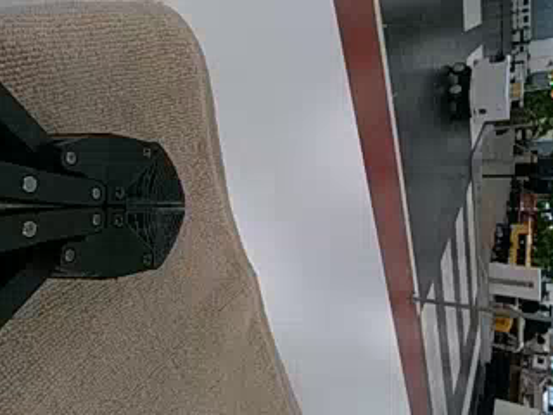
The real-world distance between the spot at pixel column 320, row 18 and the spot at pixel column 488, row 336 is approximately 8.95 metres.
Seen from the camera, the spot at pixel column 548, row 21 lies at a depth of 11.59 metres.
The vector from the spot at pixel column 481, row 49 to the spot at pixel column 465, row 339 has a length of 5.46 metres.
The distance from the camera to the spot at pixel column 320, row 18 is 0.38 metres.
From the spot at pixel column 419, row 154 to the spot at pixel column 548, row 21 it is 12.47 metres.
